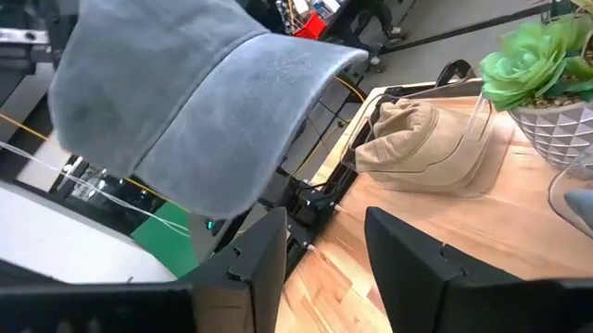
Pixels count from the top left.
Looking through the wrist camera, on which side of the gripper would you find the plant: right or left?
right
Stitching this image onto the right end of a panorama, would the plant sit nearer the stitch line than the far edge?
no
